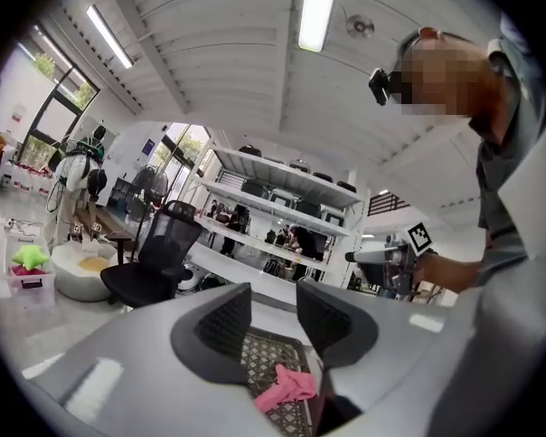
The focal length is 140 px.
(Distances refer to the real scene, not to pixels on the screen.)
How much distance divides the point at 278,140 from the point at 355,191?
1393 mm

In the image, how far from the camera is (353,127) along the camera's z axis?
1.53 m

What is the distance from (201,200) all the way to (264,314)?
6.29 meters

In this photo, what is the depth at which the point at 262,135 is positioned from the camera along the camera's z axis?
2013 millimetres

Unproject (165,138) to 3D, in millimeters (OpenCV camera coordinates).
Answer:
(-3635, -2695, 3493)

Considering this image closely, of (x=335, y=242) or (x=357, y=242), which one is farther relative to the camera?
(x=335, y=242)

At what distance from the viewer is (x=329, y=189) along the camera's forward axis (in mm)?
1437

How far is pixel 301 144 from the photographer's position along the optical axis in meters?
1.98

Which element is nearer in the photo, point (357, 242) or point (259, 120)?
point (357, 242)

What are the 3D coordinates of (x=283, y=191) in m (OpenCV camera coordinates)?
(0.121, -0.316, 1.558)

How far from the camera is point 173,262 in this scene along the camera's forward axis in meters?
0.99

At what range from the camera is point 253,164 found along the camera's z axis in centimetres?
153.4

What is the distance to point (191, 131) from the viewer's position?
4.58 metres

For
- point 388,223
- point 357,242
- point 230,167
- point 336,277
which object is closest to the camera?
point 357,242

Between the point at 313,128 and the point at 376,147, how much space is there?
40.61 inches

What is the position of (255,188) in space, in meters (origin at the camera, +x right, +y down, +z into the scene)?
(-0.196, -0.333, 1.483)

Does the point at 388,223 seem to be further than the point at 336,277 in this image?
Yes

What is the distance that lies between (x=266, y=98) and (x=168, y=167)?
4.70 m

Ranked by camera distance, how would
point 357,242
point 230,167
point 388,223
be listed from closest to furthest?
point 357,242, point 230,167, point 388,223

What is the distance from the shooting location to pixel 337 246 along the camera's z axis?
5.760ft

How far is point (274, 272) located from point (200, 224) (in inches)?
77.82

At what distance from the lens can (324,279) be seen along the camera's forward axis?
1.75 metres

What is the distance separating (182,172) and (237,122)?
4.57 meters
